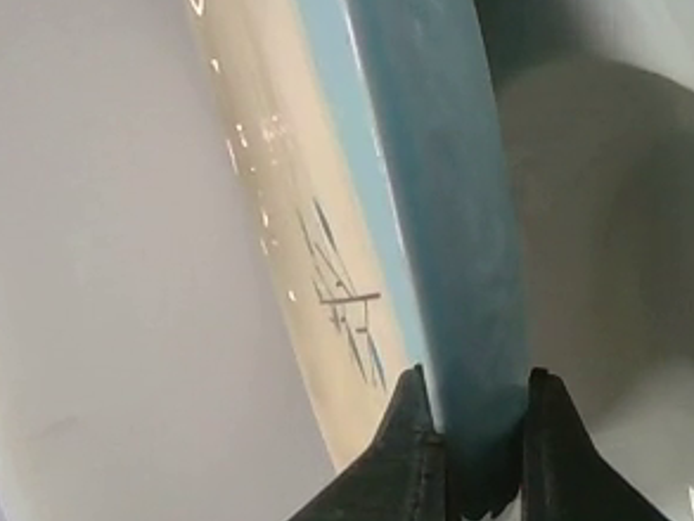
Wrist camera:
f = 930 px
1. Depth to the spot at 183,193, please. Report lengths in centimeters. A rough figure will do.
27
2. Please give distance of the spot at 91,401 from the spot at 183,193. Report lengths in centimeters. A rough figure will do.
6
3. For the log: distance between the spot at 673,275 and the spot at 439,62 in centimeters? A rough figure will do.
7
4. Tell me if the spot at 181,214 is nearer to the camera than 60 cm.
Yes.
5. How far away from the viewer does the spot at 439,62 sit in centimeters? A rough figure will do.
10
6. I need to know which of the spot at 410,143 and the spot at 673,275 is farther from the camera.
spot at 673,275
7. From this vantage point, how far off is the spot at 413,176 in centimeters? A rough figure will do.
10
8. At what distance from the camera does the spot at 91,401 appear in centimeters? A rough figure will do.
26
